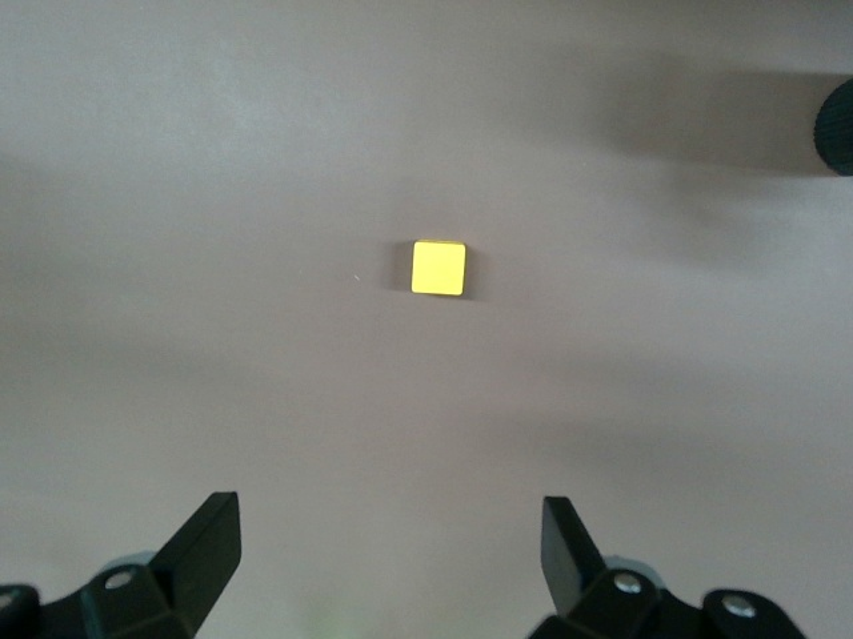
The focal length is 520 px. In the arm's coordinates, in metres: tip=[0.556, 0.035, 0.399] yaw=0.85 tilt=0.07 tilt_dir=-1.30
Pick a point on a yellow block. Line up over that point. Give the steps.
Yellow block: at (436, 260)
Going straight down, the gripper lands at: (431, 310)
Offset right in the picture ≈ 0.006 m
Offset up in the picture ≈ 0.057 m
Picture right, in the arm's axes = (cos(yaw), sin(yaw)) = (cos(0.85), sin(0.85)) = (0.660, 0.751)
Picture up, in the arm's axes = (-sin(yaw), cos(yaw)) = (-0.751, 0.660)
Move = offset right · picture right + offset up · picture up = 0.006 · (0.660, 0.751) + 0.057 · (-0.751, 0.660) = (-0.039, 0.042) m
Target = tip + move = (0.556, 0.035) + (-0.039, 0.042) = (0.517, 0.077) m
Length of the move = √((-0.039)² + 0.042²) = 0.057 m
Lined up before the move (within 0.02 m)? 0.057 ≥ 0.02, so no
